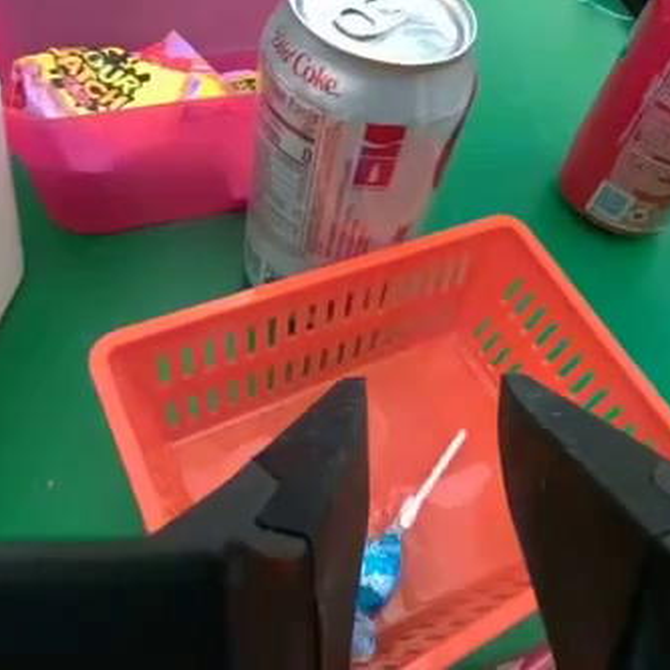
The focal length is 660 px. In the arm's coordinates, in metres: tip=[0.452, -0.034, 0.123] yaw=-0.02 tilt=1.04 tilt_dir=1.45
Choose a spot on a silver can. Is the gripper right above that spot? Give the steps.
Silver can: at (359, 107)
Where the gripper would land: (324, 604)
Gap right in the picture ≈ -0.010 m, ignoring height (the point only appears right of the landing spot because of the viewpoint)
Gap up in the picture ≈ 0.096 m
Picture right, in the arm's axes = (cos(yaw), sin(yaw)) = (cos(-0.02), sin(-0.02)) = (1.000, -0.020)
Picture up, in the arm's axes = (-sin(yaw), cos(yaw)) = (0.020, 1.000)
Move = gap right × picture right + gap up × picture up = -0.010 × (1.000, -0.020) + 0.096 × (0.020, 1.000) = (-0.008, 0.096) m
Target = tip + move = (0.452, -0.034) + (-0.008, 0.096) = (0.444, 0.062) m
Length of the move = √((-0.008)² + 0.096²) = 0.096 m
Lined up (within 0.02 m)? 0.096 ≥ 0.02, so no
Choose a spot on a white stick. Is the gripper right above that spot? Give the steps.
White stick: at (431, 477)
Where the gripper would land: (324, 604)
Gap right in the picture ≈ 0.036 m
Gap up in the picture ≈ 0.043 m
Picture right, in the arm's axes = (cos(yaw), sin(yaw)) = (cos(-0.02), sin(-0.02)) = (1.000, -0.020)
Picture up, in the arm's axes = (-sin(yaw), cos(yaw)) = (0.020, 1.000)
Move = gap right × picture right + gap up × picture up = 0.036 × (1.000, -0.020) + 0.043 × (0.020, 1.000) = (0.037, 0.042) m
Target = tip + move = (0.452, -0.034) + (0.037, 0.042) = (0.489, 0.008) m
Length of the move = √(0.037² + 0.042²) = 0.056 m
Lined up (within 0.02 m)? 0.056 ≥ 0.02, so no
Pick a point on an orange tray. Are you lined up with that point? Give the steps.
Orange tray: at (210, 377)
Where the gripper would land: (324, 604)
Gap right in the picture ≈ -0.043 m
Gap up in the picture ≈ 0.057 m
Picture right, in the arm's axes = (cos(yaw), sin(yaw)) = (cos(-0.02), sin(-0.02)) = (1.000, -0.020)
Picture up, in the arm's axes = (-sin(yaw), cos(yaw)) = (0.020, 1.000)
Move = gap right × picture right + gap up × picture up = -0.043 × (1.000, -0.020) + 0.057 × (0.020, 1.000) = (-0.042, 0.058) m
Target = tip + move = (0.452, -0.034) + (-0.042, 0.058) = (0.410, 0.024) m
Length of the move = √((-0.042)² + 0.058²) = 0.072 m
Lined up (within 0.02 m)? 0.072 ≥ 0.02, so no
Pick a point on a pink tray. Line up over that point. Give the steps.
Pink tray: at (109, 170)
Where the gripper would land: (324, 604)
Gap right in the picture ≈ -0.090 m
Gap up in the picture ≈ 0.131 m
Picture right, in the arm's axes = (cos(yaw), sin(yaw)) = (cos(-0.02), sin(-0.02)) = (1.000, -0.020)
Picture up, in the arm's axes = (-sin(yaw), cos(yaw)) = (0.020, 1.000)
Move = gap right × picture right + gap up × picture up = -0.090 × (1.000, -0.020) + 0.131 × (0.020, 1.000) = (-0.087, 0.133) m
Target = tip + move = (0.452, -0.034) + (-0.087, 0.133) = (0.365, 0.099) m
Length of the move = √((-0.087)² + 0.133²) = 0.159 m
Lined up to begin with (within 0.02 m)? 0.159 ≥ 0.02, so no
